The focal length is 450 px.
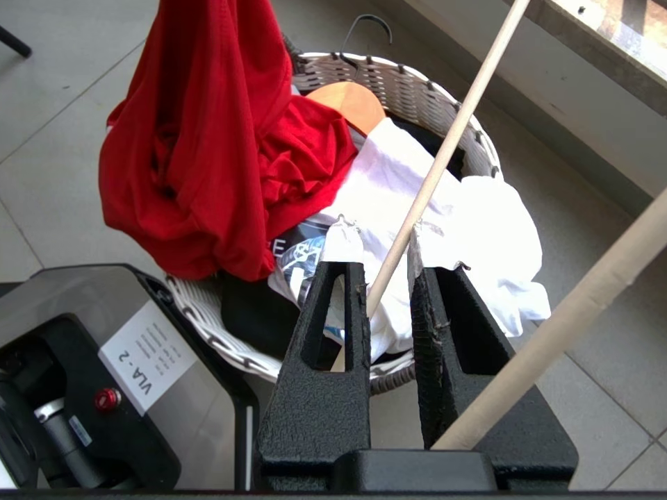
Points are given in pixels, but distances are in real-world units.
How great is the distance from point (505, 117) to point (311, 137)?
0.482 metres

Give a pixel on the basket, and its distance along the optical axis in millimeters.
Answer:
(401, 76), 475 millimeters

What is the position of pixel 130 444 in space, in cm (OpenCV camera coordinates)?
(-23.4, 22.4, 53.0)

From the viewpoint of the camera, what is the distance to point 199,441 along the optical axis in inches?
20.00

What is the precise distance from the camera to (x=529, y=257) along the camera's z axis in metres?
0.365

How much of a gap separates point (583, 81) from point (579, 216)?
23.0 centimetres

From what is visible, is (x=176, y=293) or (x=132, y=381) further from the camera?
(x=132, y=381)

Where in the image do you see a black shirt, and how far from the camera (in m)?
(248, 306), 0.470 m

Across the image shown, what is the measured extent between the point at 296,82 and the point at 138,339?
14.05 inches

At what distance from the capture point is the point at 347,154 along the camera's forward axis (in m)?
0.456

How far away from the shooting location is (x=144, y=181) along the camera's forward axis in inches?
13.37

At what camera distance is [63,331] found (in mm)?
581

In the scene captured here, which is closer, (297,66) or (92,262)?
(297,66)

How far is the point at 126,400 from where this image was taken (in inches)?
21.30

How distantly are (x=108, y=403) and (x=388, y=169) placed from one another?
1.375ft

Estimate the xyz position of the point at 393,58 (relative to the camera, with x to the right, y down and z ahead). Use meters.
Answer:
(0.112, -0.357, 0.848)

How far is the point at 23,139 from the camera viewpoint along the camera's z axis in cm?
99.6

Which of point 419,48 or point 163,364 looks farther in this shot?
point 419,48

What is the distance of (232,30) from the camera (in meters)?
0.247
